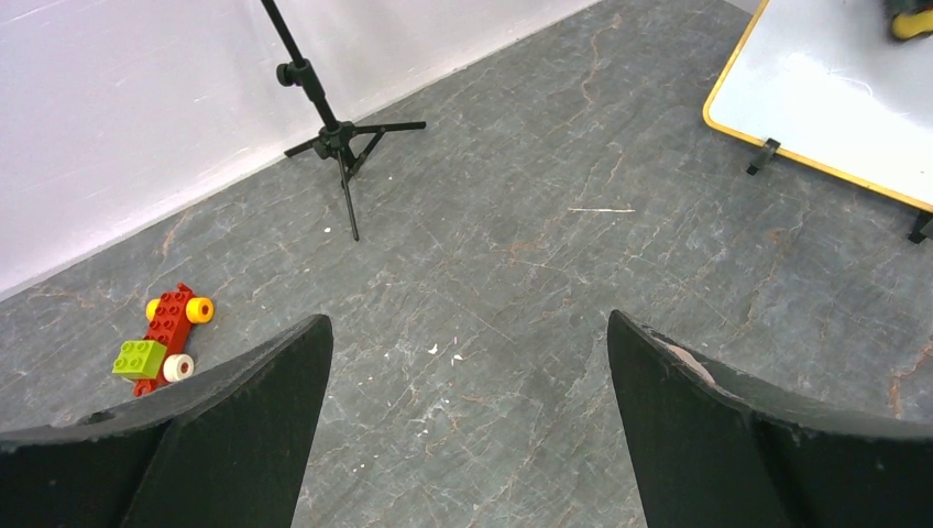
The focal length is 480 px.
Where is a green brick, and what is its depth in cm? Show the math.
Position in the image: (138, 365)
Edges: (120, 352), (159, 366)
Apparent size = √((159 − 120)² + (366 − 352)²) = 41 px
True size ≈ 3.9 cm
Distance = focal length × true size / apparent size = 480 × 3.9 / 41 = 45.7 cm
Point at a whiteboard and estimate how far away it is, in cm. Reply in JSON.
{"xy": [824, 87], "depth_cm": 46.0}
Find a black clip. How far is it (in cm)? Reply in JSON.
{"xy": [769, 149], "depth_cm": 48.3}
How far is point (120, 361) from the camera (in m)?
0.441
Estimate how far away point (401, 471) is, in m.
0.400
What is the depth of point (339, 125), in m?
0.531
